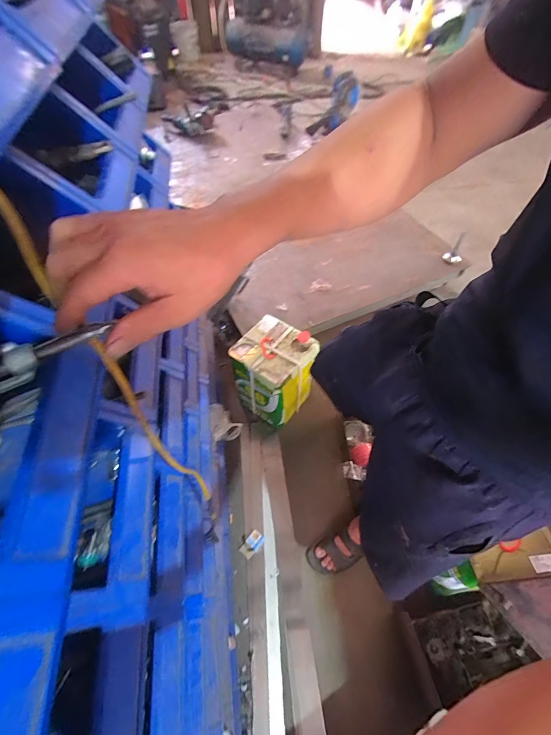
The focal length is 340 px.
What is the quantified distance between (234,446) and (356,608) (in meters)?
0.683

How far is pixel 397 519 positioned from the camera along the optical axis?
0.603 meters

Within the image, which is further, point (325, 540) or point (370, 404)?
point (325, 540)

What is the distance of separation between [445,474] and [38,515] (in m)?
0.484

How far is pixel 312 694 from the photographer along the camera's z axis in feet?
3.118

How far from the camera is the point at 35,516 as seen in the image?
0.752ft

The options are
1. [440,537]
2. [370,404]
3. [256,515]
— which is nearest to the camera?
[440,537]

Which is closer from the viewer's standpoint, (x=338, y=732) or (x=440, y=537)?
(x=440, y=537)

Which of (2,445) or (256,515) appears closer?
(2,445)

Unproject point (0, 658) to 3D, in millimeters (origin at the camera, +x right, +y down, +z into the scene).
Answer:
(-152, 160, 186)

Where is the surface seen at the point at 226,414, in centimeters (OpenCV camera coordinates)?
(-17.6, 16.8, 120.4)

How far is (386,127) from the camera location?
11.74 inches

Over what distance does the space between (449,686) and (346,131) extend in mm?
1345

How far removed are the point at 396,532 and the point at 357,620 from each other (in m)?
0.603

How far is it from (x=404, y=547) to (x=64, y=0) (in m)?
0.951

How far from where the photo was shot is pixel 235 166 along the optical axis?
2.419 metres

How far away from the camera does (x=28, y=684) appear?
18.9 cm

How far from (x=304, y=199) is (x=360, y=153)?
70mm

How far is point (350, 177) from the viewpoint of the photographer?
0.291m

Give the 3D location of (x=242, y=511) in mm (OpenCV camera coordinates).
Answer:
(-125, 543, 1266)

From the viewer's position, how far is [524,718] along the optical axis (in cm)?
19.5

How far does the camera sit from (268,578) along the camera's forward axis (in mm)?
1091

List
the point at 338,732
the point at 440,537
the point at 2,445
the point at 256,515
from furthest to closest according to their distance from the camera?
1. the point at 256,515
2. the point at 338,732
3. the point at 440,537
4. the point at 2,445
